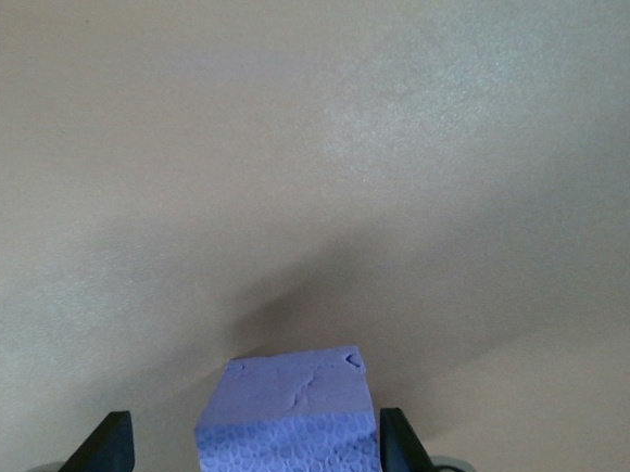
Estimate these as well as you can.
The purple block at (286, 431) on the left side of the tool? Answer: No.
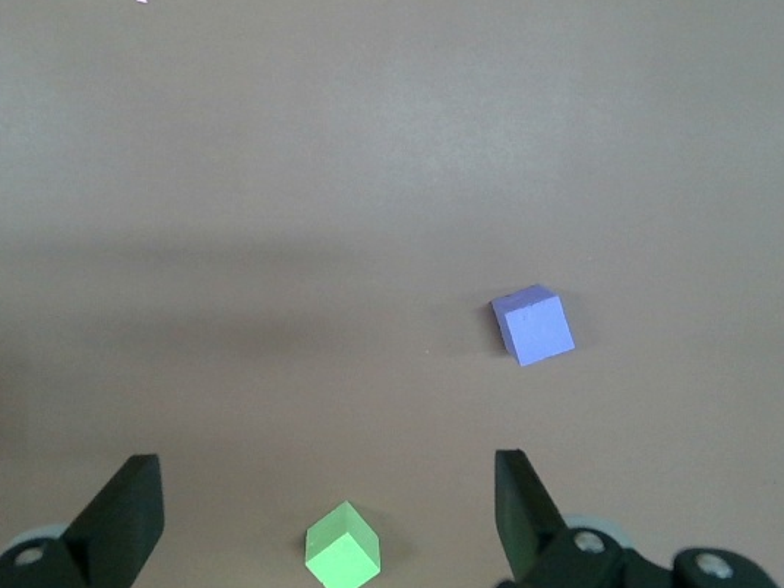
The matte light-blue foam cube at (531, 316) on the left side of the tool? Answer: No.
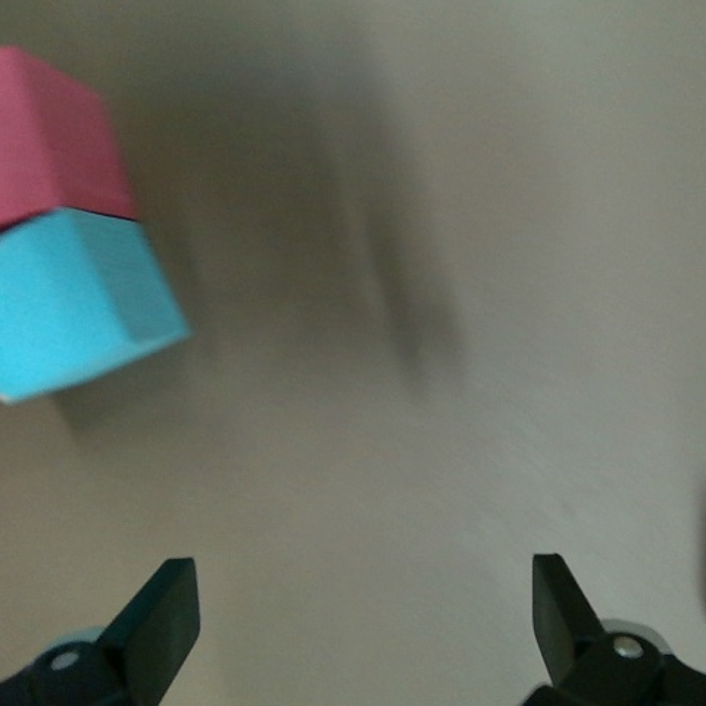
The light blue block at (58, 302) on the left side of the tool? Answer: Yes.
